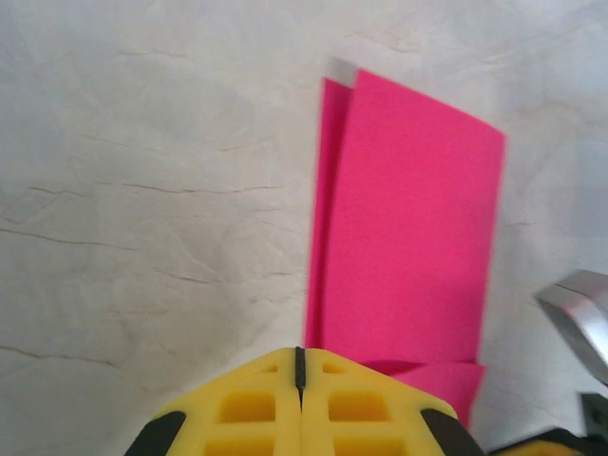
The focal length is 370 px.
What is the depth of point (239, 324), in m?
0.105
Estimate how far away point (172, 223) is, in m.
0.094
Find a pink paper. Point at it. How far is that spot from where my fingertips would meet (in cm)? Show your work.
Where the fingertips would meet: pixel (301, 370), depth ≈ 9.3 cm
Pink paper: pixel (412, 206), depth ≈ 14.6 cm
Forward = object depth − fingertip depth = 14.6 − 9.3 = 5.3 cm
Right of the fingertips ≈ 4.4 cm
Down from the fingertips ≈ -4.4 cm
Straight-line distance = √(forward² + right² + down²) = √(5.3² + 4.4² + (-4.4)²) = 8.2 cm
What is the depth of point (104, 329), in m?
0.085
